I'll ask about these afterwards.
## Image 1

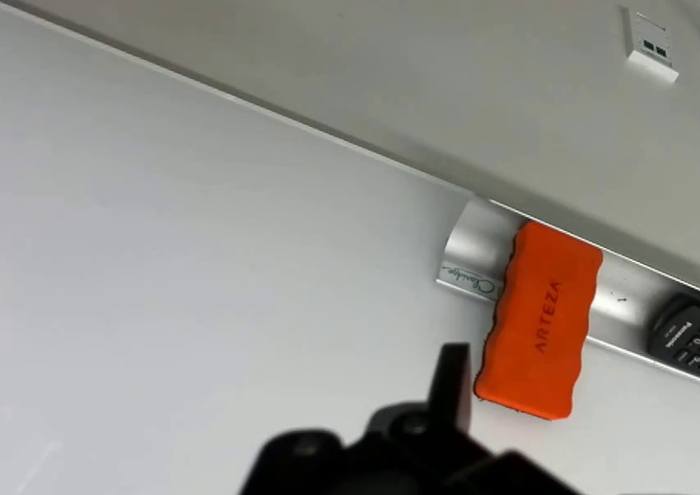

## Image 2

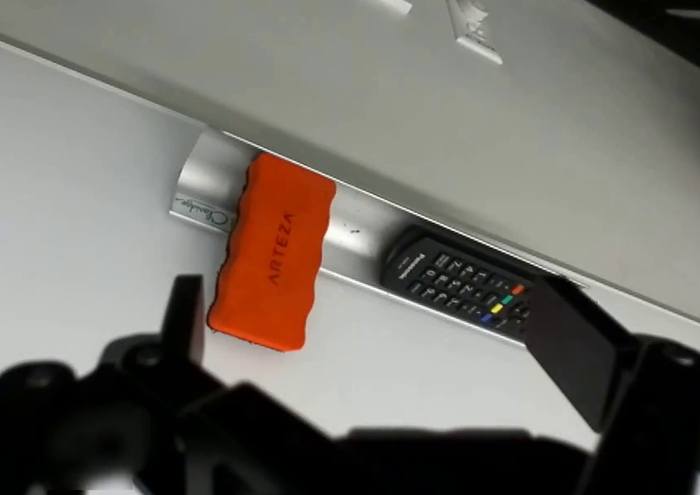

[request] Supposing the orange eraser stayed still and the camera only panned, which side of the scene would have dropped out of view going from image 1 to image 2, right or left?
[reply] left
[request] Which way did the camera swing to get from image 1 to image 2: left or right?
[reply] right
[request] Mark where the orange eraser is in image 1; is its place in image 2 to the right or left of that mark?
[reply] left
